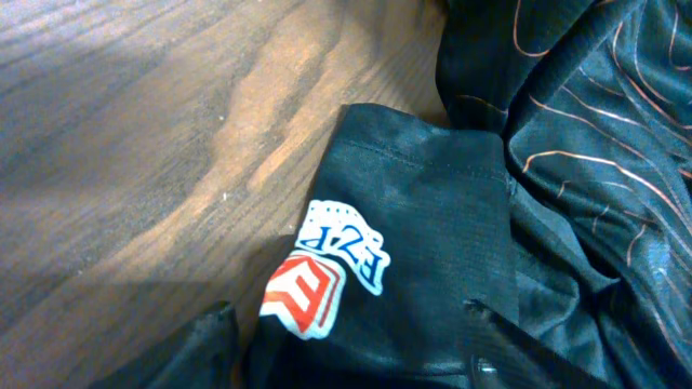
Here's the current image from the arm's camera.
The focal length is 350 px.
From where the picture was taken, the spot at (239, 362) is about 97 mm away.
The distance separating the spot at (253, 217) and the spot at (239, 362) is roughly 44 mm.
As far as I can tell, the spot at (253, 217) is 116 mm from the camera.
